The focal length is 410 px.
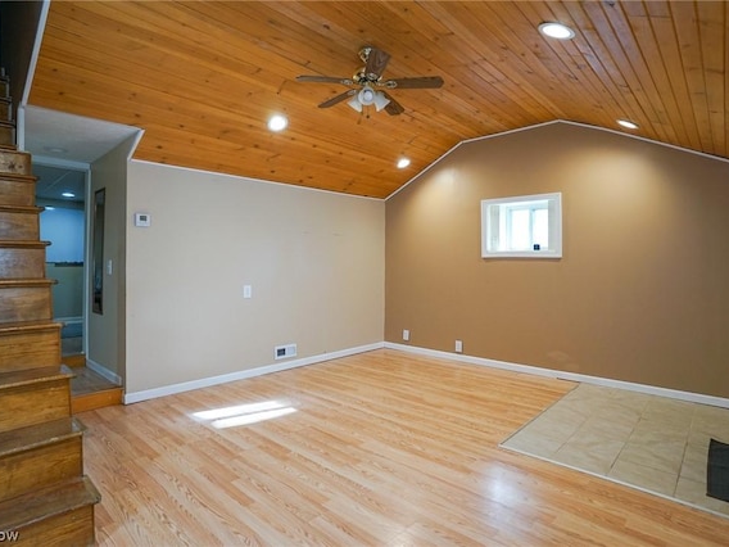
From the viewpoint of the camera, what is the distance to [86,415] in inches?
139

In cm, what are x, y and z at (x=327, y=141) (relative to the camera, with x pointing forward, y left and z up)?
(451, 40, 143)

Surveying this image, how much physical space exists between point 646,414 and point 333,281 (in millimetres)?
3717

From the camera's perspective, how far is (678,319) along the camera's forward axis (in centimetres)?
418

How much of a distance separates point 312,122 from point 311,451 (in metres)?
2.97

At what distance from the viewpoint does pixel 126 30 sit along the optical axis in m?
2.54

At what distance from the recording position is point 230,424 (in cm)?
337

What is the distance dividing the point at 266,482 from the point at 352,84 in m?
2.68

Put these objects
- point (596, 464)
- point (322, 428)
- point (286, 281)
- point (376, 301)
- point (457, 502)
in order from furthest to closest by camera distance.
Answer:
point (376, 301)
point (286, 281)
point (322, 428)
point (596, 464)
point (457, 502)

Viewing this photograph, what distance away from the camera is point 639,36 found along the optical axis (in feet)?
6.56

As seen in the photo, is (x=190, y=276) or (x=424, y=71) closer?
(x=424, y=71)

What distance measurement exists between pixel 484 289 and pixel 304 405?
9.19 feet

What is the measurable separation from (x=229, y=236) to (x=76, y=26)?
93.8 inches

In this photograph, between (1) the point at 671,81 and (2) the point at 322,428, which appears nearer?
(1) the point at 671,81

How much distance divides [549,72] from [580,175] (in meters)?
2.01

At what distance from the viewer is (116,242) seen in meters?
4.04

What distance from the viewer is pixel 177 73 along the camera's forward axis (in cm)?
301

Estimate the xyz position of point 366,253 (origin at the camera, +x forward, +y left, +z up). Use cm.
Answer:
(623, -2, 30)

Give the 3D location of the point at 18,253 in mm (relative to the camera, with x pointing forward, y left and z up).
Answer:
(2404, 2055, 118)

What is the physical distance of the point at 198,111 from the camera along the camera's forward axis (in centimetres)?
350

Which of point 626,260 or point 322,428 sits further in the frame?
point 626,260

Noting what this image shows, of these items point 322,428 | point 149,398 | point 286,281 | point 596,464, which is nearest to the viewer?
point 596,464

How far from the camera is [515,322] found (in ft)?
17.0
